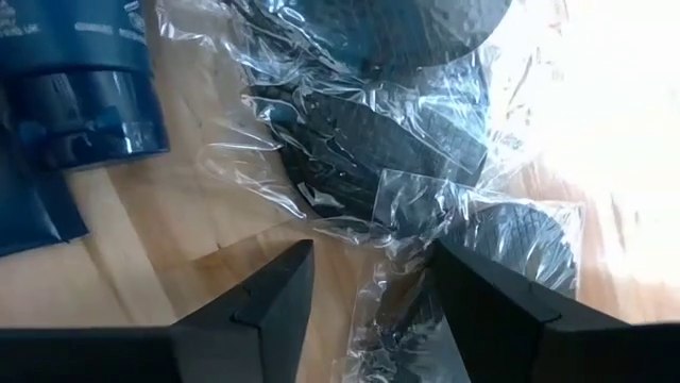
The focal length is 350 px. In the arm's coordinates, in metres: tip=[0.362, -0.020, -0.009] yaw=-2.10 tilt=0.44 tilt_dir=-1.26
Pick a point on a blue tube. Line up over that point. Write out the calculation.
Blue tube: pixel (77, 76)
Where the gripper would land: (380, 249)
Gap right in the image ≈ -0.072 m
Gap up in the image ≈ 0.041 m
Image right, in the arm's axes = (cos(yaw), sin(yaw)) = (cos(-2.10), sin(-2.10)) = (-0.505, -0.863)
Image up, in the arm's axes = (-sin(yaw), cos(yaw)) = (0.863, -0.505)
Move = gap right × image right + gap up × image up = -0.072 × (-0.505, -0.863) + 0.041 × (0.863, -0.505) = (0.072, 0.041) m
Target = tip + move = (0.362, -0.020) + (0.072, 0.041) = (0.434, 0.021) m
Distance to move = √(0.072² + 0.041²) = 0.083 m
Already lined up (within 0.02 m)? 0.083 ≥ 0.02, so no
